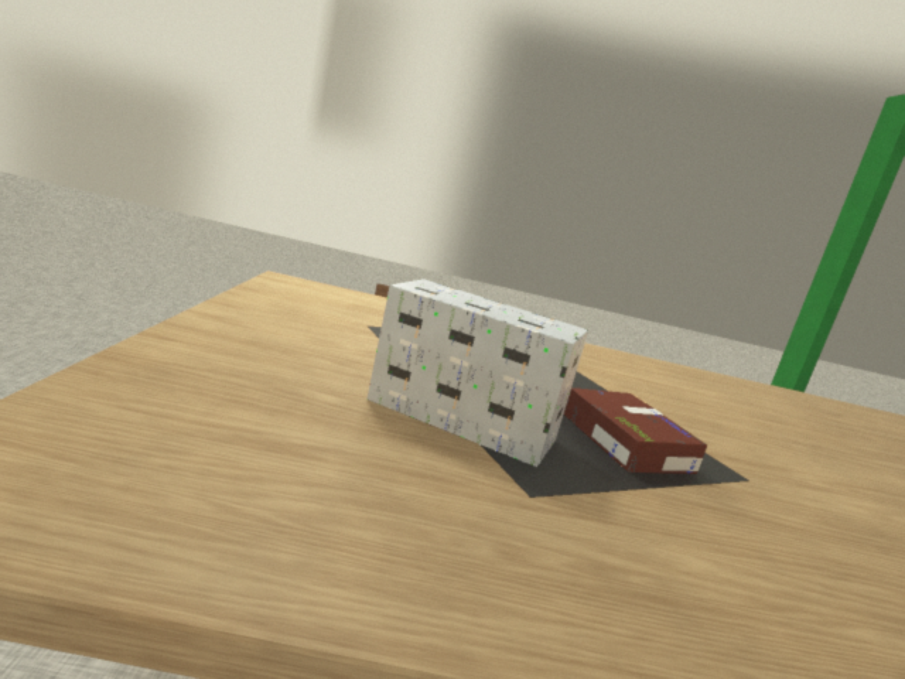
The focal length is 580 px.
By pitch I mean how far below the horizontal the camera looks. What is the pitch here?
16 degrees
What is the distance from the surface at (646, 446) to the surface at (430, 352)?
215 millimeters
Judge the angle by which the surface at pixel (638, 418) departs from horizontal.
0 degrees
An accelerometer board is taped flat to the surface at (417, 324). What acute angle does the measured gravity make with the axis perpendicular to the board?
90 degrees
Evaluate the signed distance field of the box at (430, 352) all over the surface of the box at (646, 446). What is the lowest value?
46 millimeters
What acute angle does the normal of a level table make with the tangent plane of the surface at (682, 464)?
0 degrees
